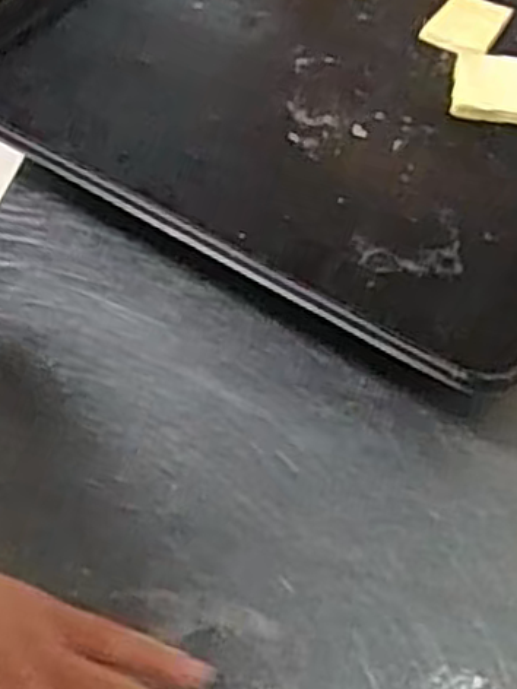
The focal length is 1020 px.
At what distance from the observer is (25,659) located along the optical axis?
414 mm

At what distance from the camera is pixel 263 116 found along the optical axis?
2.060 ft

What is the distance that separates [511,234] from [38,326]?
0.878 feet

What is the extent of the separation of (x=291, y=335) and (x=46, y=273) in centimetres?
14.7

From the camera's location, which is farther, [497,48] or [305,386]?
[497,48]

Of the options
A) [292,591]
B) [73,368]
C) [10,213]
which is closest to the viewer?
[292,591]

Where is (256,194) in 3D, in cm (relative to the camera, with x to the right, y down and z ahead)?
(-0.1, -8.7, 58.5)

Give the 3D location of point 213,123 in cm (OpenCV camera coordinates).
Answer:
(-2.8, -13.8, 62.4)

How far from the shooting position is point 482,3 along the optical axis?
699 millimetres

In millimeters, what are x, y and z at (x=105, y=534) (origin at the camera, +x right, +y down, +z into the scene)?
(-73, 89, 497)

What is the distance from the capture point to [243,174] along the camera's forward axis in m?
0.60

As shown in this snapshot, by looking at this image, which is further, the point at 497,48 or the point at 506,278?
the point at 497,48

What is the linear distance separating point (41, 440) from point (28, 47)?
27.5 centimetres

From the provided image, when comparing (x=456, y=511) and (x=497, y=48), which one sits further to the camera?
(x=497, y=48)

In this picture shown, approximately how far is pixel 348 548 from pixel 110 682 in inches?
5.39

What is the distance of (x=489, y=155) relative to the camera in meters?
0.62

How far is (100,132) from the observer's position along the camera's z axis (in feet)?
2.02

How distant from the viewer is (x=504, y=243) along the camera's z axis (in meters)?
0.57

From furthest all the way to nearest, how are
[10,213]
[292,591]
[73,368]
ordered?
[10,213] > [73,368] > [292,591]

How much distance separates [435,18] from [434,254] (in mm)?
209

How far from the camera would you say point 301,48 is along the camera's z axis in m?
0.66

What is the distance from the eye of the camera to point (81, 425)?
0.53m

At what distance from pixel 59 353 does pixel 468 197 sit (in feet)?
0.81
